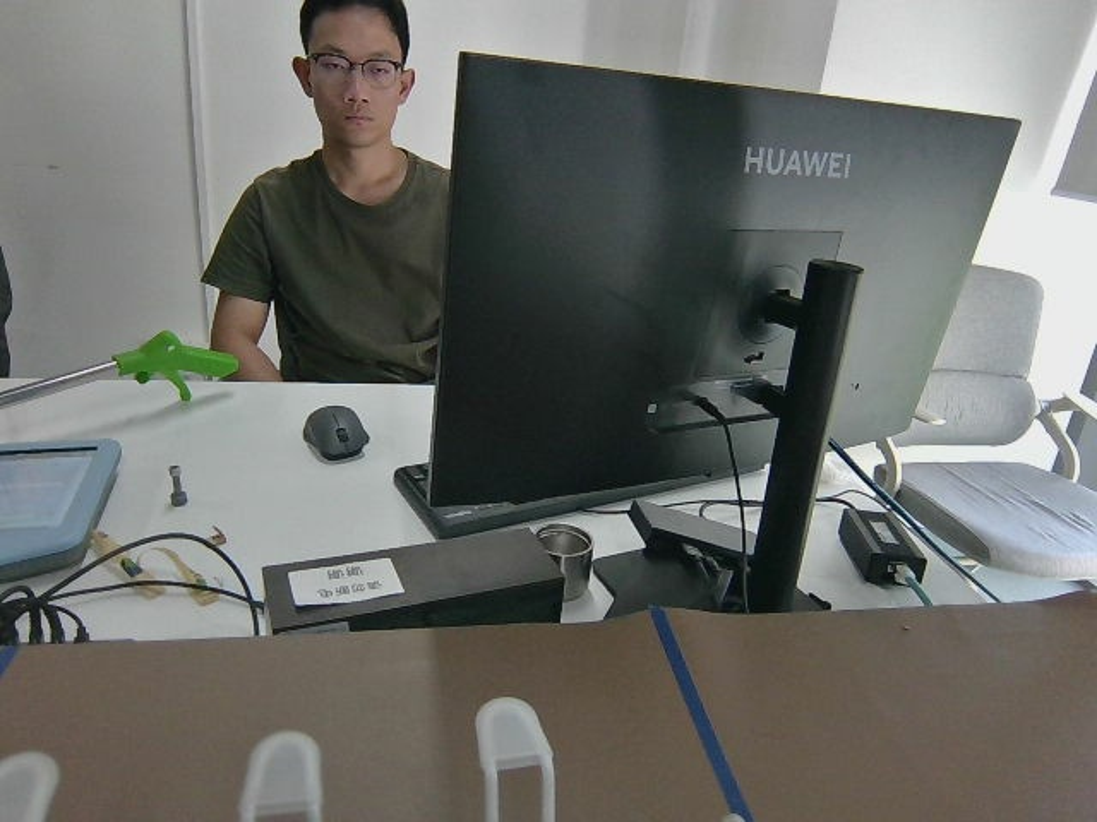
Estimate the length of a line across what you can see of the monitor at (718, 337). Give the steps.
Actual span ≈ 31.6 cm
Opposite edges: (707, 475), (739, 86)
Span in the image = √((739 - 707)² + (475 - 86)²) = 390 px
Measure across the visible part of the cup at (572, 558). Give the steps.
Actual span ≈ 6.3 cm
Opposite edges: (558, 525), (586, 587)
Span in the image = √((586 - 558)² + (587 - 525)²) = 68 px
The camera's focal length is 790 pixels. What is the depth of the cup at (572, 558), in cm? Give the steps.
Distance = focal length · actual span / span in the image = 790 · 6.3 / 68 = 73.2 cm
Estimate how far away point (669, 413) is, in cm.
64.2
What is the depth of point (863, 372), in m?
0.734
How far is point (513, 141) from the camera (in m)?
0.491
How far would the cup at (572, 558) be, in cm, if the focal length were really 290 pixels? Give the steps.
Distance = focal length · actual span / span in the image = 290 · 6.3 / 68 = 26.9 cm
